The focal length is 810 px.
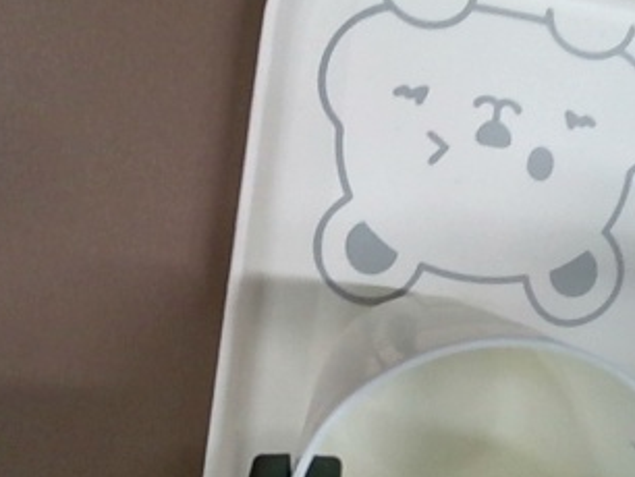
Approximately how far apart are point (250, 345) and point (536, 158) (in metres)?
0.097

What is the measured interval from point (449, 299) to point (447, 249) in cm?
1.4

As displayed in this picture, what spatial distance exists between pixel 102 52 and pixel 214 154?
3.9cm

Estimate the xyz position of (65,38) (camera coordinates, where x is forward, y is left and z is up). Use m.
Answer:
(0.209, 0.065, 0.052)

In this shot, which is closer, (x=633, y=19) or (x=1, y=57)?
(x=1, y=57)

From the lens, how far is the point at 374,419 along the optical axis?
0.726 feet

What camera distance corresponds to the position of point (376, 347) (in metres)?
0.173

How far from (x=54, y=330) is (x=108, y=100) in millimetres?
62

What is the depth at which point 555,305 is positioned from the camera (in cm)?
23.5

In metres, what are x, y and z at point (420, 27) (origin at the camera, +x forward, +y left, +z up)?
(0.221, -0.028, 0.058)

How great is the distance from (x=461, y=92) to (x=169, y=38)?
8.1 centimetres

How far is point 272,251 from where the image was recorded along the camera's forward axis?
21.9 centimetres

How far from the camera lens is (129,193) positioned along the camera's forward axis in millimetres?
215

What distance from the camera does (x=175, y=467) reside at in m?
0.222

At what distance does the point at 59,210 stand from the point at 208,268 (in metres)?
0.042

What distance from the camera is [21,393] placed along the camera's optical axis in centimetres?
21.4

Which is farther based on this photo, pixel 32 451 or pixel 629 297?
pixel 629 297

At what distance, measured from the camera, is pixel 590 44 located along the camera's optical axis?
230 mm

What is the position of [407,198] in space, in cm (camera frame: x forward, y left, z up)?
(22.4, -2.5, 1.1)

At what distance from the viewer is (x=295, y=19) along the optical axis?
0.213m

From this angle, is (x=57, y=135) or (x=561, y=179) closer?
(x=57, y=135)
